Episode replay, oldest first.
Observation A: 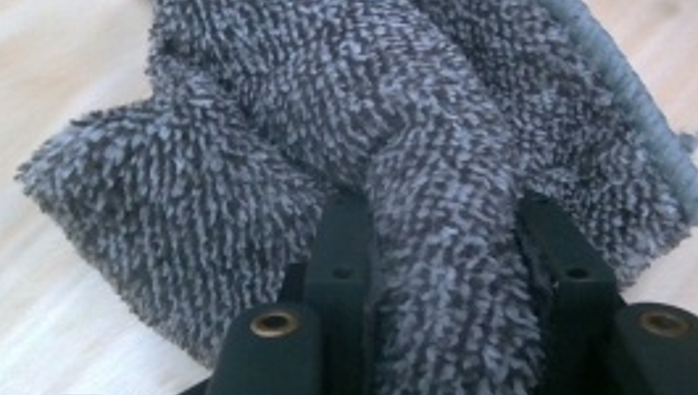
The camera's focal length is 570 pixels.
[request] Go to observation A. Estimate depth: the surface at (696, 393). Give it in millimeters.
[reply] 55 millimetres
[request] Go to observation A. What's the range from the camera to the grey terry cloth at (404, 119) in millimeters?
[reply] 89 millimetres
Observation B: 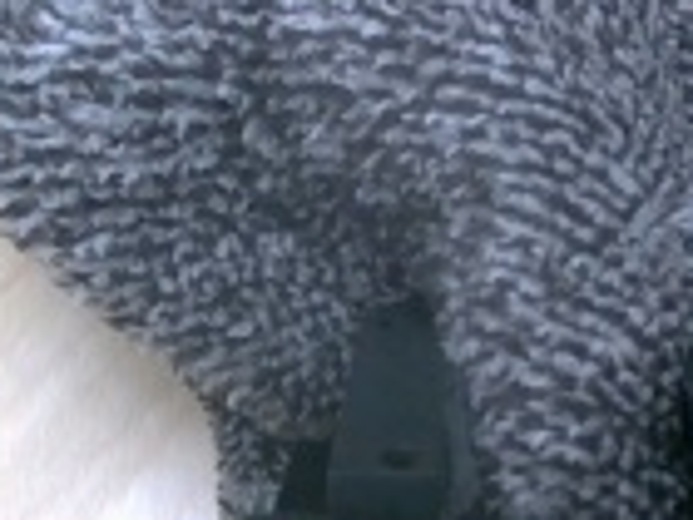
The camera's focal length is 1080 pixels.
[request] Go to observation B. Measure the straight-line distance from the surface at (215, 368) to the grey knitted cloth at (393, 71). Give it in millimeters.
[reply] 29 millimetres
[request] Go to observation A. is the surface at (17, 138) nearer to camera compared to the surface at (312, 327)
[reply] no
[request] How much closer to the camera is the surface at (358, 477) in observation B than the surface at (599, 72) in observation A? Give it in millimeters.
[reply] 24 millimetres
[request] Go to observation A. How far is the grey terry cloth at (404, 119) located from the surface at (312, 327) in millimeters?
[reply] 37 millimetres
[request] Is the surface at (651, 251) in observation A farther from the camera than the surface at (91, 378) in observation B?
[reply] no
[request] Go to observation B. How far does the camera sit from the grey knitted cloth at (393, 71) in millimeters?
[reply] 86 millimetres
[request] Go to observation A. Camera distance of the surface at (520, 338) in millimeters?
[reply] 73 millimetres
